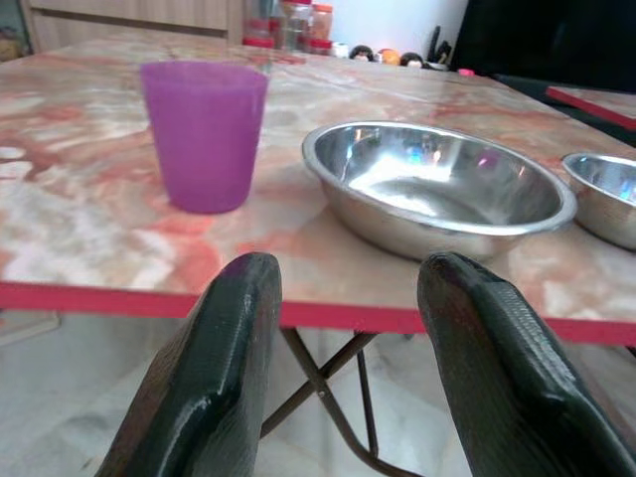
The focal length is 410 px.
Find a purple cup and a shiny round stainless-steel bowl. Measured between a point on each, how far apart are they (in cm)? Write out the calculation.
Purple cup: at (197, 158), depth ≈ 23.8 cm
Shiny round stainless-steel bowl: at (420, 189), depth ≈ 31.1 cm
Gap across the image ≈ 15.0 cm
Depth gap = 31.1 - 23.8 = 7.3 cm
Distance = sqrt(gap across the image^2 + depth gap^2) = sqrt(15.0^2 + 7.3^2) = 16.7 cm
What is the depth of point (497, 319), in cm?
6.6
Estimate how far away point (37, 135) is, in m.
0.339
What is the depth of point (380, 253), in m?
0.243
